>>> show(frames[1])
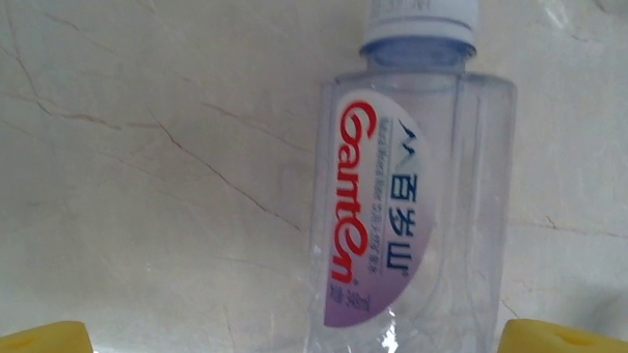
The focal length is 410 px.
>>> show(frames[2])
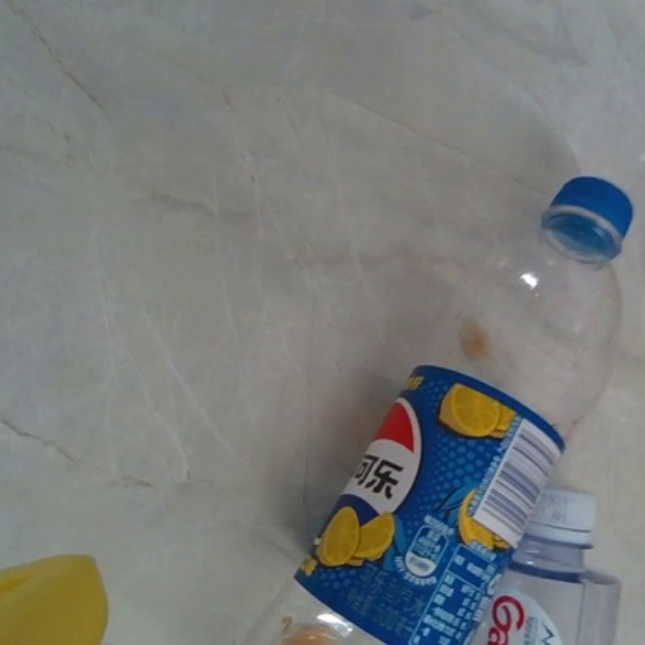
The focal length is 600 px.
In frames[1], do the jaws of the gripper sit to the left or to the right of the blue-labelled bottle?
left
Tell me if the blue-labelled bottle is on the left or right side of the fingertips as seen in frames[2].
right
